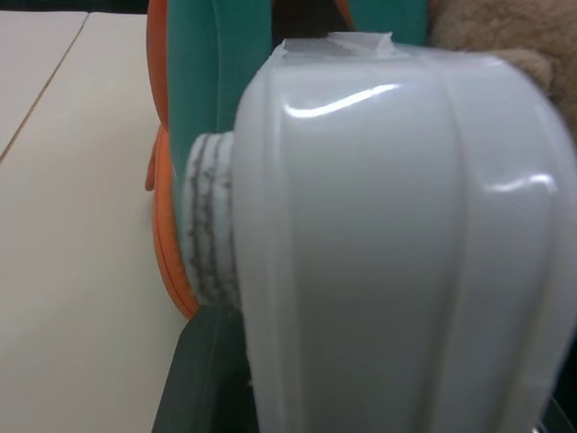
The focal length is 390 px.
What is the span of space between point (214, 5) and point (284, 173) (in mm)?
38

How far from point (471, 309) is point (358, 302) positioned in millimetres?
15

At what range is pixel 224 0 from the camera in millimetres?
69

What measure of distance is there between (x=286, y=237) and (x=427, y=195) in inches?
0.76

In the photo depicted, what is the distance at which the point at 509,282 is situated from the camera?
51 mm

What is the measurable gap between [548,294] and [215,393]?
0.048 m

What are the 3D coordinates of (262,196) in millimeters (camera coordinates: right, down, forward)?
(-3, -3, 50)

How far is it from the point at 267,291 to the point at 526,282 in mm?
34

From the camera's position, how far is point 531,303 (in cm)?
5.2

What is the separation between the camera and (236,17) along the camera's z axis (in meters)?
0.070

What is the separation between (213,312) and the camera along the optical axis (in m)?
0.066

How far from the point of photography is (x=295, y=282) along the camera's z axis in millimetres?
50

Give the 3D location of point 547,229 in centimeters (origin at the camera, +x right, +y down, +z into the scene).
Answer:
(3.4, 0.2, 5.2)

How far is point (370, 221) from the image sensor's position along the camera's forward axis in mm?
50

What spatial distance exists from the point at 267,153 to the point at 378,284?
2.2 centimetres

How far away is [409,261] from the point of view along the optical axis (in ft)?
0.166

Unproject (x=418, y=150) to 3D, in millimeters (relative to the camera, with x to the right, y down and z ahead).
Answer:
(18, -9, 53)

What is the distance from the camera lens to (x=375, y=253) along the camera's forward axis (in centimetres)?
5.0
